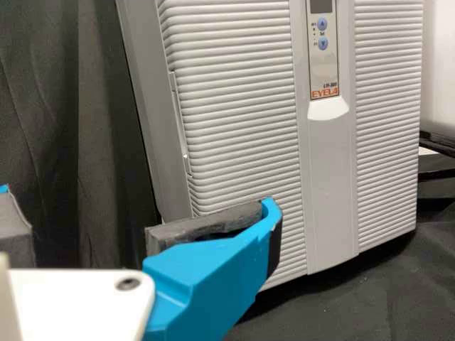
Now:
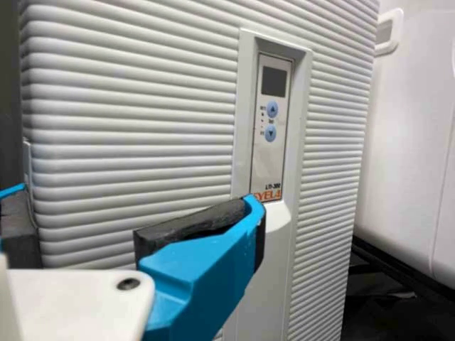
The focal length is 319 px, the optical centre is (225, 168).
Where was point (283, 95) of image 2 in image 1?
[330, 11]
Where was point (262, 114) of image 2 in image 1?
[314, 29]
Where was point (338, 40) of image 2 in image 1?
out of view
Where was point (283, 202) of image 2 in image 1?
[340, 97]
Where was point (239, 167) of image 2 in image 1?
[299, 72]
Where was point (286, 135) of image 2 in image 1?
[337, 41]
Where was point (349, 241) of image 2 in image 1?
[416, 126]
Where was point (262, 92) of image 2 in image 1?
[311, 12]
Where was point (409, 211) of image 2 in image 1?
out of view
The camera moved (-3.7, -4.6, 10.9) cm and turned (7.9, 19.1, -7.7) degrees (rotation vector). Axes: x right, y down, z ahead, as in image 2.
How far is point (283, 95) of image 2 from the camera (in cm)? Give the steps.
Match in image 1: (330, 11)
Lens distortion: small
Corrected for the turn = (330, 11) rotated by (-7.9, -19.1, 7.7) degrees = (233, 77)
Shift in x = 233 - 283 = -50 px
Pixels from centre = 233 - 225 = 8 px
Depth = (focal length * move right - pixels from centre * move ahead) / shift = (319 * (-3.7) - 8 * 10.9) / (-50) = (-1180.3 - 87.2) / (-50) = -1267.5 / (-50) = 25.4 cm
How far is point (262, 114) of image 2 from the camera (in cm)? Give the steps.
Match in image 1: (314, 29)
Lens distortion: small
Corrected for the turn = (314, 29) rotated by (-7.9, -19.1, 7.7) degrees = (217, 88)
Shift in x = 217 - 262 = -45 px
Pixels from centre = 217 - 225 = -8 px
Depth = (focal length * move right - pixels from centre * move ahead) / shift = (319 * (-3.7) - (-8) * 10.9) / (-45) = (-1180.3 - (-87.2)) / (-45) = -1093.1 / (-45) = 24.3 cm
